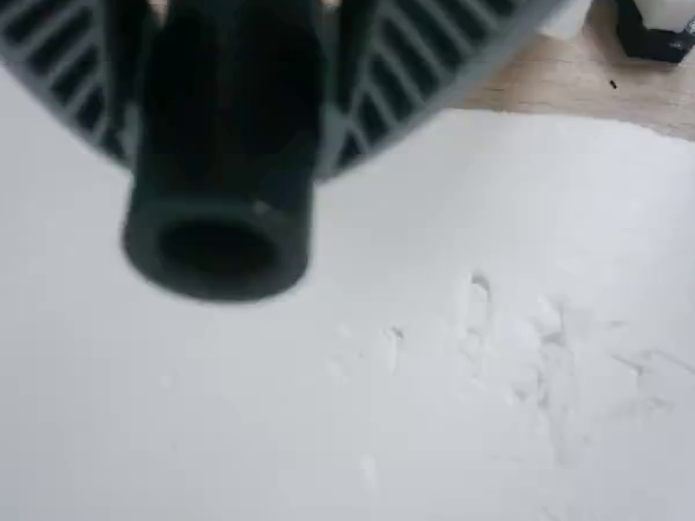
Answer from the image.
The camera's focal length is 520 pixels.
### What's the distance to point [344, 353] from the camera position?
~24.4 cm

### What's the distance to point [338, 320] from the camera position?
~24.1 cm

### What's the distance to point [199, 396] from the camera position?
~24.4 cm

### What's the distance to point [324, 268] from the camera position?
~23.6 cm

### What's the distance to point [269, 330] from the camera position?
~24.0 cm

